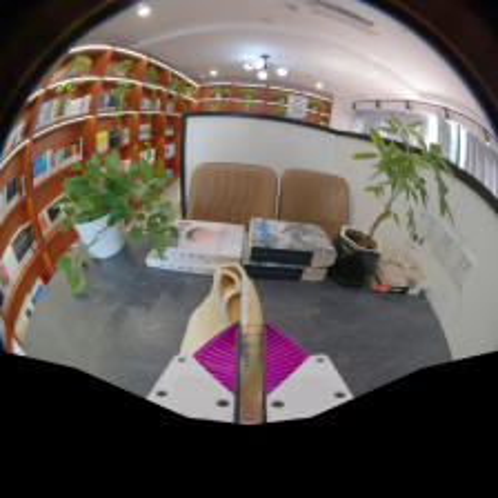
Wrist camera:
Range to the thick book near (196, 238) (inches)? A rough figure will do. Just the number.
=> 19
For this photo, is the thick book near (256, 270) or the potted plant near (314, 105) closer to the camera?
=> thick book
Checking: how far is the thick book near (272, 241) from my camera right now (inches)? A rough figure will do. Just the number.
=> 18
